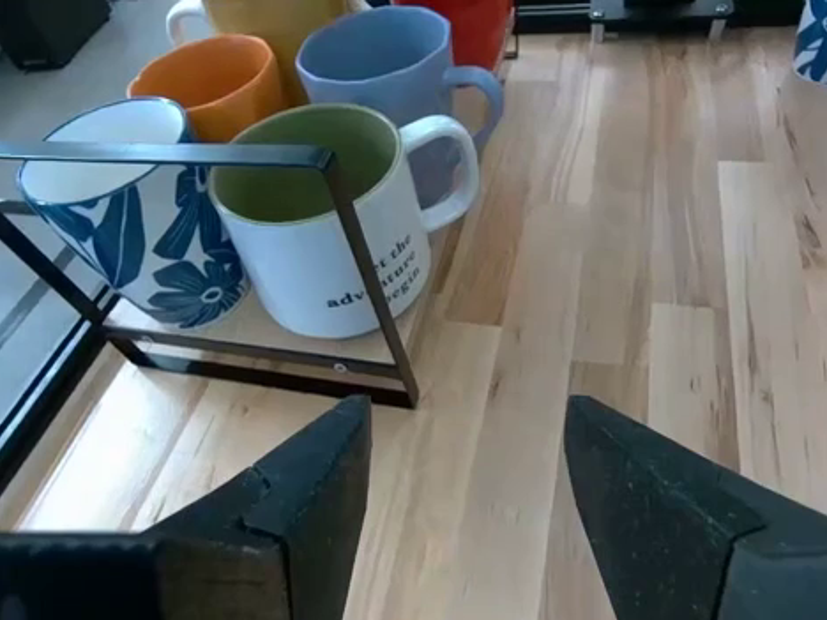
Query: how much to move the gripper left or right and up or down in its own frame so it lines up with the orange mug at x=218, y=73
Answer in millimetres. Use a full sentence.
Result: To line the gripper up with the orange mug at x=218, y=73 in its own frame, it should move 141mm to the left and 81mm up.
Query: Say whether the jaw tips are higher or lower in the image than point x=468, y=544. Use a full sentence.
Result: The jaw tips are higher in the image.
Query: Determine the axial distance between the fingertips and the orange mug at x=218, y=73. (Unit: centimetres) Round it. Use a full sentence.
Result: Along the tool axis, the orange mug at x=218, y=73 sits beyond the tool tip by 29cm.
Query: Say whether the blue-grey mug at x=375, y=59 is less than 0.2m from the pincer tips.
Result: no
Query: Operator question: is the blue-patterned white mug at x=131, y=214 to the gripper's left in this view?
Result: yes
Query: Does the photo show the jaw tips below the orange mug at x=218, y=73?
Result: Yes.
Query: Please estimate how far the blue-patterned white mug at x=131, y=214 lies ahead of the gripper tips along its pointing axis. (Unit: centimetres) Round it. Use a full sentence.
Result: Counting only the direction the gripper points, the blue-patterned white mug at x=131, y=214 is ahead of the jaw tips by 17cm.
